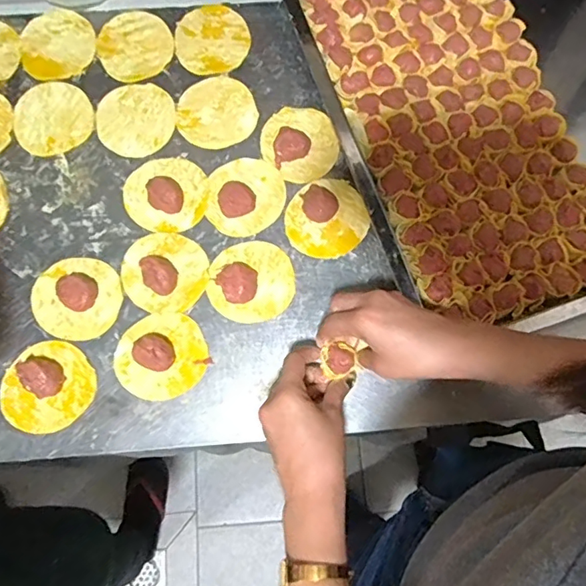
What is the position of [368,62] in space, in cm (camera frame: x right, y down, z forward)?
(8.0, -23.7, 54.9)

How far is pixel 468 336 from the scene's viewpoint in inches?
15.62

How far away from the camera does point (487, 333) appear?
0.400 meters

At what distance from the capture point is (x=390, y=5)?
1.854ft

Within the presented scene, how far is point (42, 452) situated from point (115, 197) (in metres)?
0.255

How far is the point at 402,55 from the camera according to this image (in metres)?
0.550

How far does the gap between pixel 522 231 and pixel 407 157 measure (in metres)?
0.132

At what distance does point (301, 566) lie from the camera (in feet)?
1.178

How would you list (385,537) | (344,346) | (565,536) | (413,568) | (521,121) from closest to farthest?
(565,536)
(413,568)
(385,537)
(344,346)
(521,121)

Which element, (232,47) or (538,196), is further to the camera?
(232,47)

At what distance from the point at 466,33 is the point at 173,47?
315mm

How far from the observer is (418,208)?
0.503 metres

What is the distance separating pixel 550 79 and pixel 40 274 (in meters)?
0.587

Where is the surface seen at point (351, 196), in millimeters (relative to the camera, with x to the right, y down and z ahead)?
(62, -99, 543)

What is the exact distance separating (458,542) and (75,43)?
615mm

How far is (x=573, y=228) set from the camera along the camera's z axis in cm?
49.3

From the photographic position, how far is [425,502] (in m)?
0.387

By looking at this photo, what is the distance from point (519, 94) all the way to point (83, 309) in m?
0.479

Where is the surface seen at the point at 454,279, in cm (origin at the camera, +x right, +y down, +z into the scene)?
(15.1, -1.2, 48.2)

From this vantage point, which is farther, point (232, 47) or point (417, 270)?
point (232, 47)

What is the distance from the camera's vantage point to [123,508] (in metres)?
1.207

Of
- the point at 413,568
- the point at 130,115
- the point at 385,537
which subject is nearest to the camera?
the point at 413,568

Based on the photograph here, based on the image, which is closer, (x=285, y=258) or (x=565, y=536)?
(x=565, y=536)
